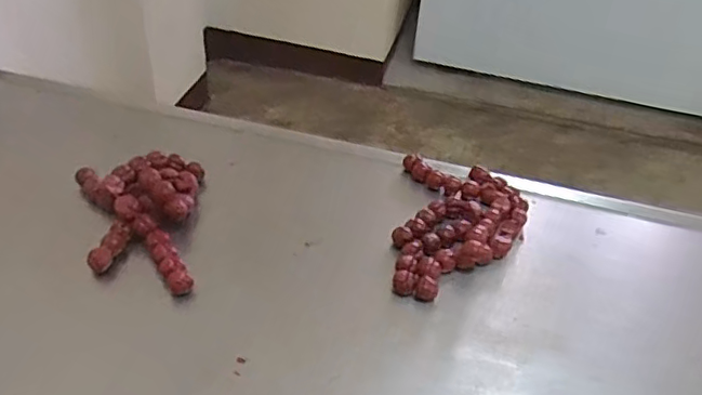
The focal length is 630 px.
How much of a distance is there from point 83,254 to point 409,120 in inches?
78.97

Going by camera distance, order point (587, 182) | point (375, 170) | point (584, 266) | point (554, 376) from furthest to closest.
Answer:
point (587, 182) > point (375, 170) > point (584, 266) > point (554, 376)

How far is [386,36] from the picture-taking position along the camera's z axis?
9.421ft

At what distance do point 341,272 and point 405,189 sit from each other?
0.804ft

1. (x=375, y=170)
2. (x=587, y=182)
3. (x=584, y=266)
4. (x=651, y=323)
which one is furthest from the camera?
(x=587, y=182)

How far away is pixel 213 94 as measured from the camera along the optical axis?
270.7 cm

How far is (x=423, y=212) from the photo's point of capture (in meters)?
1.037

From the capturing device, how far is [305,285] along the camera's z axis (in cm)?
94.7

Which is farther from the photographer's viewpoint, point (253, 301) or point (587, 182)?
point (587, 182)

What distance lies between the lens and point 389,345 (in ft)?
2.872

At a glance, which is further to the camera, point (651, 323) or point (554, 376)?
point (651, 323)

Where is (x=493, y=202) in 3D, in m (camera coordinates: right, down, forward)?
(0.246, 0.009, 1.068)

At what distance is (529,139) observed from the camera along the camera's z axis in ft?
8.922

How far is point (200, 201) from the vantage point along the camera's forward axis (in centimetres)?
106.0

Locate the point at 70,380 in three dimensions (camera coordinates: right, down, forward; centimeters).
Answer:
(-38.3, 25.1, 87.3)

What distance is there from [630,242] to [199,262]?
0.718m

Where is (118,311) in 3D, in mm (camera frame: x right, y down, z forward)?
(-332, 163, 911)

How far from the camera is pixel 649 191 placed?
2.366 m

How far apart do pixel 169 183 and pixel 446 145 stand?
1795mm

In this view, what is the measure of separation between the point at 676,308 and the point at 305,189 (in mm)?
637

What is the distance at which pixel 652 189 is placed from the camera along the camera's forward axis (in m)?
2.375

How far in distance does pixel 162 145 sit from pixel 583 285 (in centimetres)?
75.7

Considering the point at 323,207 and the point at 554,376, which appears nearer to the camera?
the point at 554,376
